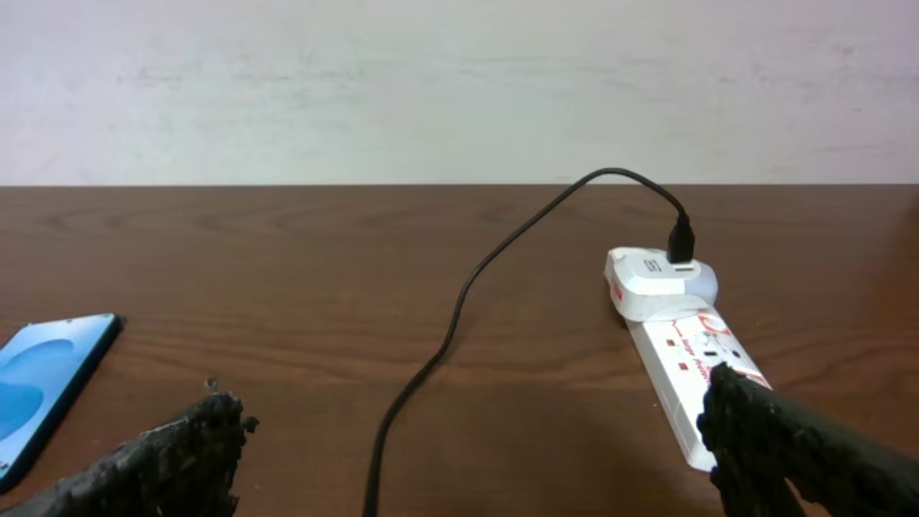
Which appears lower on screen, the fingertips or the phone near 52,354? the fingertips
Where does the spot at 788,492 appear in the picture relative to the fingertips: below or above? below
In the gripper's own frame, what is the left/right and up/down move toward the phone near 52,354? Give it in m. left 0.300 and down 0.136
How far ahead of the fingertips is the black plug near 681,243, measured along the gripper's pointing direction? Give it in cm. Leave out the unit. 23.4
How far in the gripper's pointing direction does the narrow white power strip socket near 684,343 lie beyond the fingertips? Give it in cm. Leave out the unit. 19.0
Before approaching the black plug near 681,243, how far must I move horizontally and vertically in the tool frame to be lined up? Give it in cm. right 15.9 and down 5.7
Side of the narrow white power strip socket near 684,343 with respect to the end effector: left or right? right
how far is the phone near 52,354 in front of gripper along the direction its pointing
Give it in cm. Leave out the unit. 20.6
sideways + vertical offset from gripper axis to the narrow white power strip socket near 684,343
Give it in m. right 0.153 and down 0.113
